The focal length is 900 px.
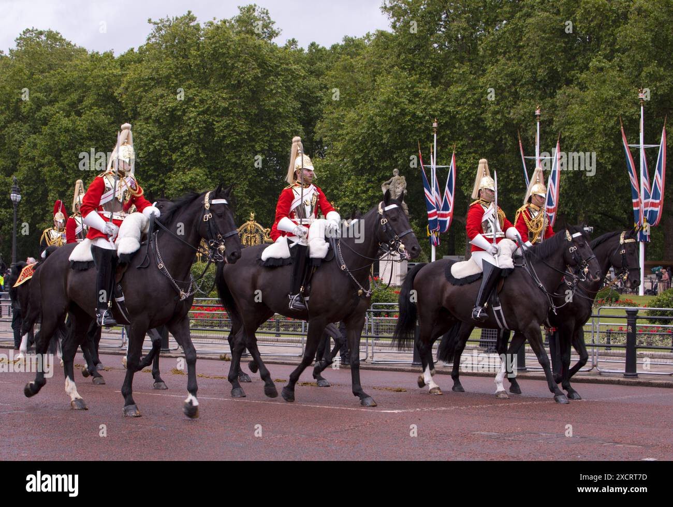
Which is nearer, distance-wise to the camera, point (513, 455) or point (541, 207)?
point (513, 455)

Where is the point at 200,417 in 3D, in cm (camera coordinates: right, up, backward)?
(-157, -189, -1034)

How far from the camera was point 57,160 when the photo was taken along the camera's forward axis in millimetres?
54250

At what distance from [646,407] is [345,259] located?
4428mm

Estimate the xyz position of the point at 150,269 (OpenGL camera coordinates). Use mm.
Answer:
(-2176, -185, -10523)

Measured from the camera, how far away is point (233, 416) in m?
10.5

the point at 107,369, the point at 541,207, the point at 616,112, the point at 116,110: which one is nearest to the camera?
the point at 541,207

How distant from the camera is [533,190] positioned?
46.9ft

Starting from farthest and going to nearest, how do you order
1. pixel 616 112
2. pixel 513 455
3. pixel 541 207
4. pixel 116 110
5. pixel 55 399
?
pixel 116 110, pixel 616 112, pixel 541 207, pixel 55 399, pixel 513 455

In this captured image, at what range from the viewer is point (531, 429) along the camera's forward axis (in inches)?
379

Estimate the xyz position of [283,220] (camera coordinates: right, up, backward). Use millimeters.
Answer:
(-750, 465, -12695)

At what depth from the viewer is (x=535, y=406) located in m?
11.9

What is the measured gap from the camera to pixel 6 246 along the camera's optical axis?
60.8m

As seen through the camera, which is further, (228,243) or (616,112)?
(616,112)

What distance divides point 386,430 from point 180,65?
4566 centimetres

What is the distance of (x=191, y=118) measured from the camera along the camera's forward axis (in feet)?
162

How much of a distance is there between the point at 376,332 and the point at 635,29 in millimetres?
24282

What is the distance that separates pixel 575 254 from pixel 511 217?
36.4 meters

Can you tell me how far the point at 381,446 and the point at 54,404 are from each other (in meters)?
5.13

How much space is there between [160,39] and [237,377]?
45.3 m

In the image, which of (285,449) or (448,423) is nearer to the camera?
(285,449)

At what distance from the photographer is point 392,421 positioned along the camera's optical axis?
10.1 m

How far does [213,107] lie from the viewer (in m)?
49.6
